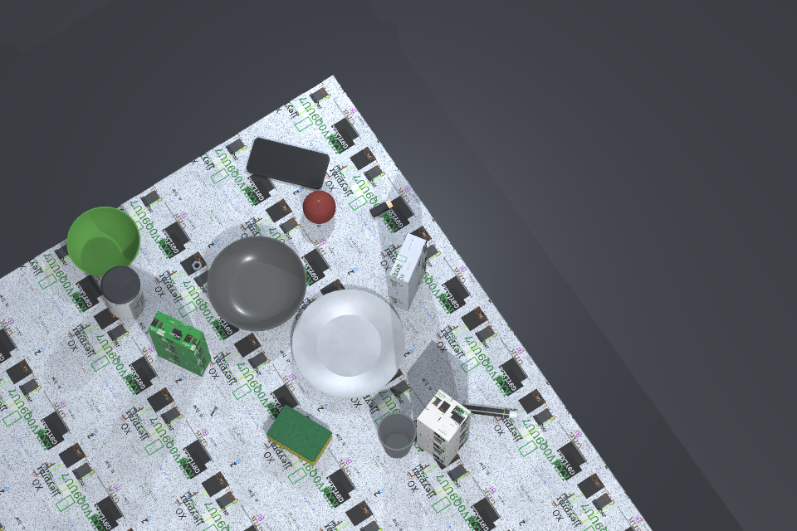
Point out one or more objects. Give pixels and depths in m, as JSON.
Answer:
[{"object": "cup", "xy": [397, 434], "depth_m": 4.420}, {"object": "box", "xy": [179, 343], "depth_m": 4.286}]

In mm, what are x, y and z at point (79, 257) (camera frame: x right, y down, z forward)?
(-604, -15, 4510)

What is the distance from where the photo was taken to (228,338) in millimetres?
4480

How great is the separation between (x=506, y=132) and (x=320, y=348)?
0.97 m

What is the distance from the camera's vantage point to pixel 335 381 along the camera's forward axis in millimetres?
4445

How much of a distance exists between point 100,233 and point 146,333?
0.715ft

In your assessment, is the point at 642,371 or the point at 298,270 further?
the point at 642,371

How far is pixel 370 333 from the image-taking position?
14.689ft

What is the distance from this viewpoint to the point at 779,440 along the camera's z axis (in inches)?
198.36

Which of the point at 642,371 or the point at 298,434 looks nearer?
the point at 298,434

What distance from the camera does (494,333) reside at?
448.0 cm

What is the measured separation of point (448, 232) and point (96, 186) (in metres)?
0.78

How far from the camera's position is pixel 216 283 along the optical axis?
4.49m

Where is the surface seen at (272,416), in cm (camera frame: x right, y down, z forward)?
(-23.4, 28.2, 443.5)

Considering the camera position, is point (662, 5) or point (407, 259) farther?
point (662, 5)

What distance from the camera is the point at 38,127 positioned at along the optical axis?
17.242 feet

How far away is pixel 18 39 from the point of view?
5318mm

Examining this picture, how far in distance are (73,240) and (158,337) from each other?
0.32 meters
